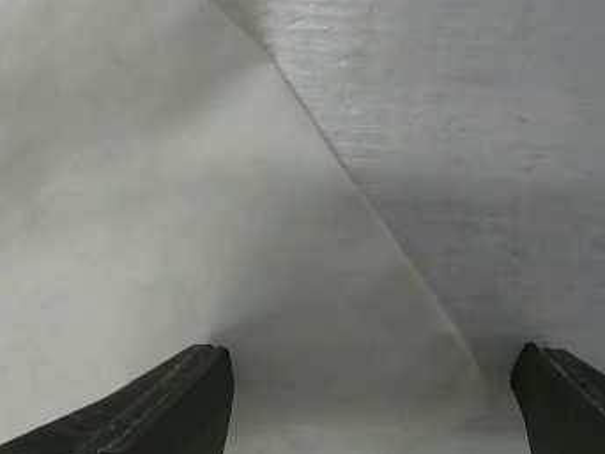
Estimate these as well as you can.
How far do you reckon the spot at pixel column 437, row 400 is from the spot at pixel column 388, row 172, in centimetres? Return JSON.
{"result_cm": 5.2}
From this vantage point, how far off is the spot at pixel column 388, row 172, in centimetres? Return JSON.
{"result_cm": 13.7}
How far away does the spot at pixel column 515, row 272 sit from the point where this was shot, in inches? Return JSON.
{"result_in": 5.5}
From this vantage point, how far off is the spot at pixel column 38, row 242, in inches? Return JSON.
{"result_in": 6.1}
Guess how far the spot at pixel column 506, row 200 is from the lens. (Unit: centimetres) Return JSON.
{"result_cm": 13.5}
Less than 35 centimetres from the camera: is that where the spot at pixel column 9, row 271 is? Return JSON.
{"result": true}
